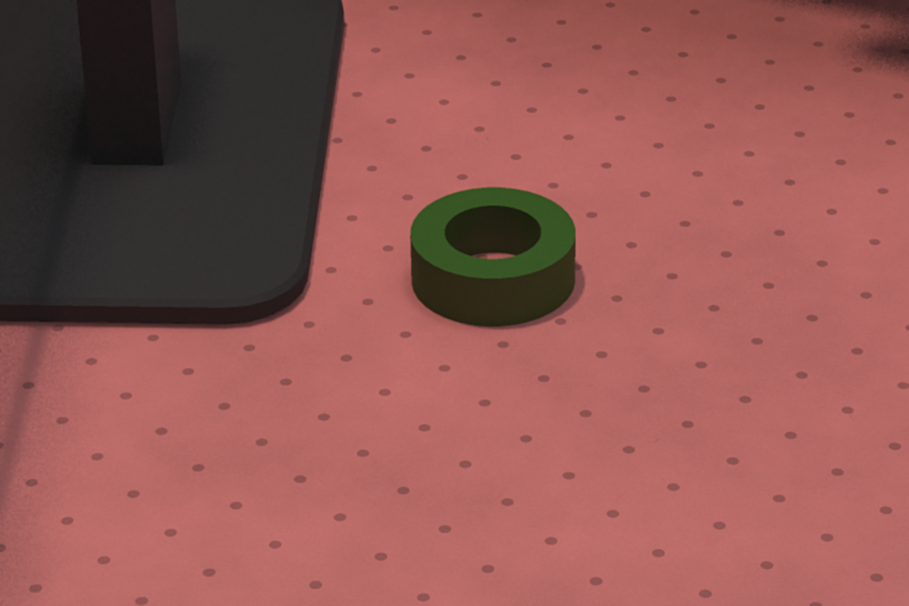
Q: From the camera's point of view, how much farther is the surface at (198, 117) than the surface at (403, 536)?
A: 17.9 cm behind.
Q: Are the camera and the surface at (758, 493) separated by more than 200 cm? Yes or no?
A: No
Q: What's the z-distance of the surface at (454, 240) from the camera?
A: 108.1 cm.
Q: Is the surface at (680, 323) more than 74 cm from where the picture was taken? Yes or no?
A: Yes
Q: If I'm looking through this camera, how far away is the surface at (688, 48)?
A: Approximately 120.1 cm.
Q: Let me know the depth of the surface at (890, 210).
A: Somewhere near 110.9 cm.
